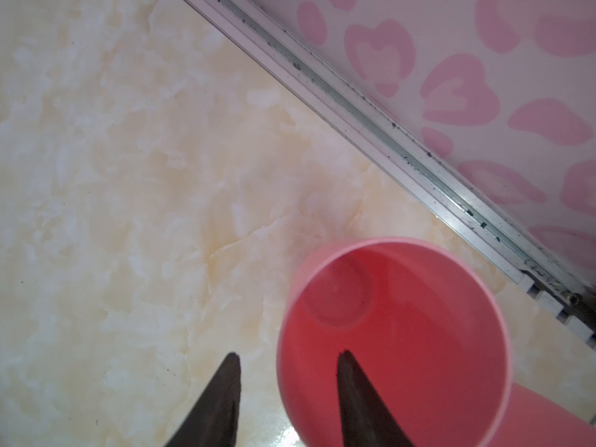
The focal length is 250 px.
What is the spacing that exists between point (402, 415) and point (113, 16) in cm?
30.6

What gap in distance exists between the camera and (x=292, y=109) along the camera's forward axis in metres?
0.192

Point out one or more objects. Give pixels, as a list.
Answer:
- upright opaque pink cup (414, 328)

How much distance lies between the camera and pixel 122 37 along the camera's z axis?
0.617 feet

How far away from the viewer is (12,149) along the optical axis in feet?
0.599

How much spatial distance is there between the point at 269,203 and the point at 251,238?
0.028 m

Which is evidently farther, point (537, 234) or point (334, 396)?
point (537, 234)

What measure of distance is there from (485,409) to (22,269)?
0.294m

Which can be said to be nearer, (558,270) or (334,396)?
(334,396)

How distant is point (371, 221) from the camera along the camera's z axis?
19.2 centimetres

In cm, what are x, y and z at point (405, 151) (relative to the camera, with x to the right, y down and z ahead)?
(10.2, -6.4, 24.5)

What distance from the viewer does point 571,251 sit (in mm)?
228

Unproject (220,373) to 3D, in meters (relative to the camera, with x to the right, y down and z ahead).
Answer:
(-0.025, 0.046, 0.080)

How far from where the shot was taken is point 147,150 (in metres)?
0.187

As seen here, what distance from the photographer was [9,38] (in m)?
0.184

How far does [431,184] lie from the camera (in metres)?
0.245

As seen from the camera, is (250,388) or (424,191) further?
(424,191)

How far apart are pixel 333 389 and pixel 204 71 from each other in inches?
8.46
